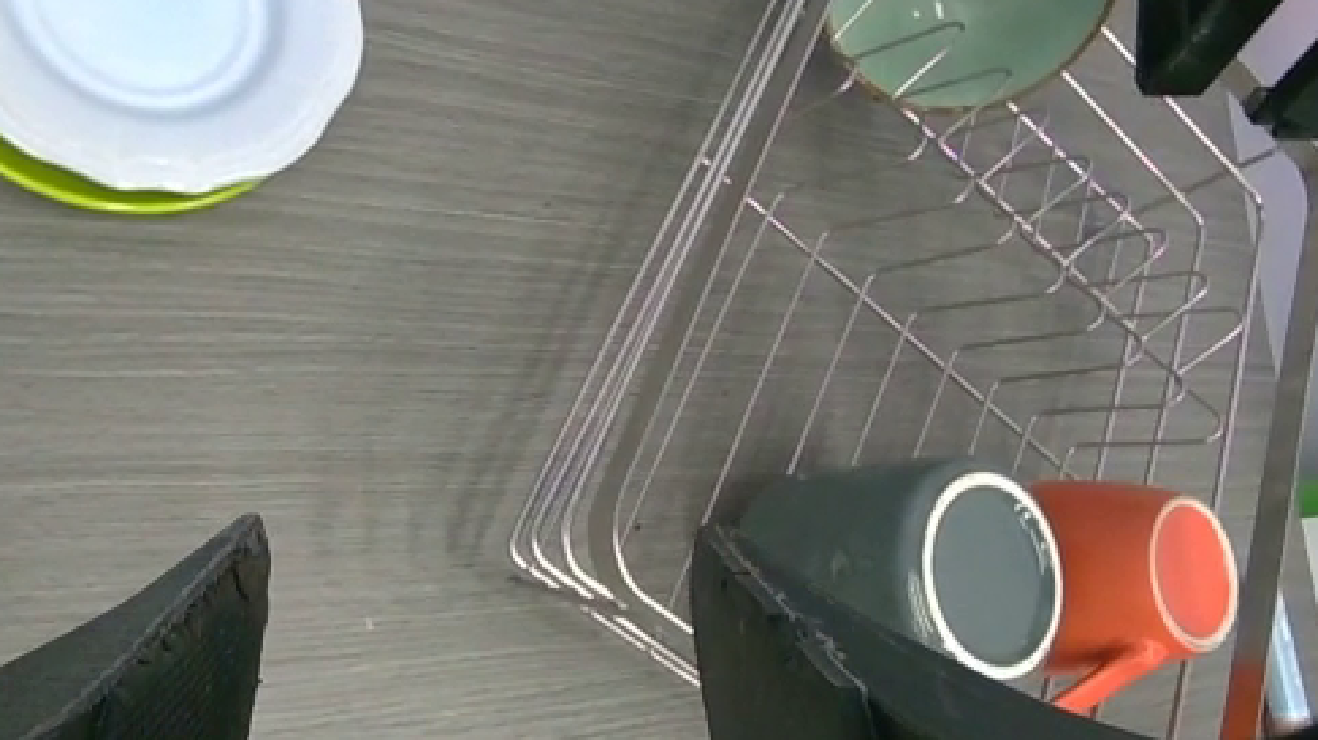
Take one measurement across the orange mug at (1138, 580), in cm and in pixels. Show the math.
Actual size ≈ 6.9 cm
Endpoints: (1131, 487), (1145, 673)
Size in pixels = √((1145 − 1131)² + (673 − 487)²) = 187 px
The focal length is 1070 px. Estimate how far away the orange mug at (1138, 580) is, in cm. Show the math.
Depth = focal length × actual size ÷ size in pixels = 1070 × 6.9 ÷ 187 = 39.5 cm
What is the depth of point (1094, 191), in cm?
62.3
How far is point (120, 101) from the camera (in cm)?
34.6
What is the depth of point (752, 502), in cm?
43.2
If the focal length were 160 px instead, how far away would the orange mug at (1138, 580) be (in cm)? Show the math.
Depth = focal length × actual size ÷ size in pixels = 160 × 6.9 ÷ 187 = 5.9 cm
